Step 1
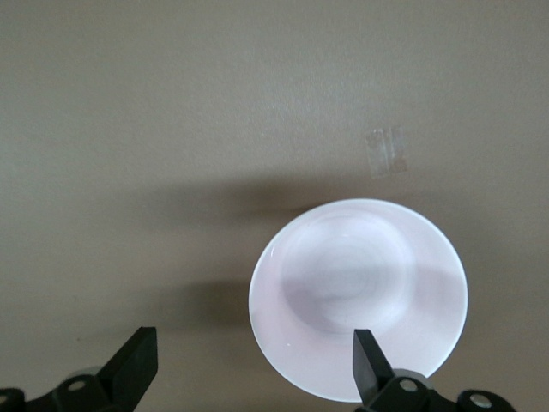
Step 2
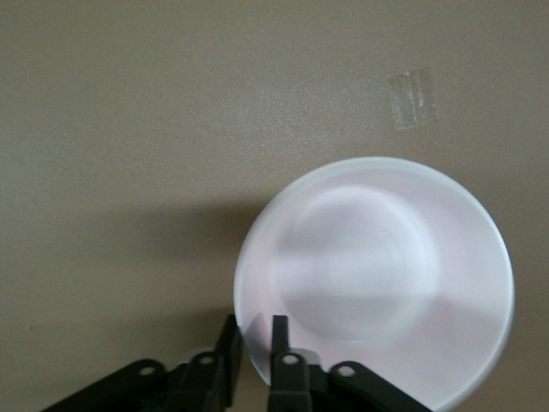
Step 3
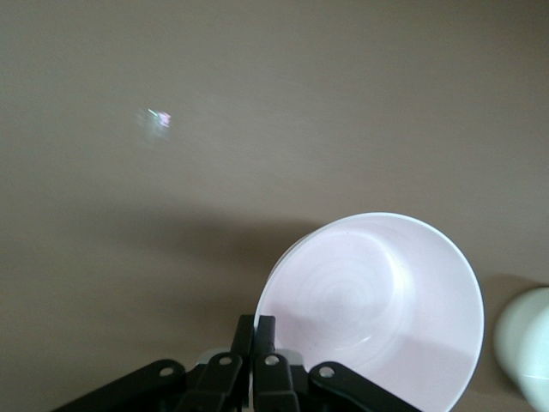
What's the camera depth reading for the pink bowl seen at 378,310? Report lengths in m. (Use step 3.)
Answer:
0.189 meters.
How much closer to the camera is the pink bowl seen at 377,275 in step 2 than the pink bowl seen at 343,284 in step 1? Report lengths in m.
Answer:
0.050 meters.
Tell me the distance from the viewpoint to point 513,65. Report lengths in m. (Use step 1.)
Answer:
0.202 meters.
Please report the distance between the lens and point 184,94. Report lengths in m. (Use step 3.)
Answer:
0.275 meters.
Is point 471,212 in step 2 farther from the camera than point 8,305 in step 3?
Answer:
No.
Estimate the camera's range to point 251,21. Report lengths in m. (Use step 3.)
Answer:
0.274 meters.
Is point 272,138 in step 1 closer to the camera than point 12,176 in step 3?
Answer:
Yes.
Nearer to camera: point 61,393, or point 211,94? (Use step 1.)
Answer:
Point 61,393.
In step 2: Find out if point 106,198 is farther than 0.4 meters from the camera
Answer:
No.
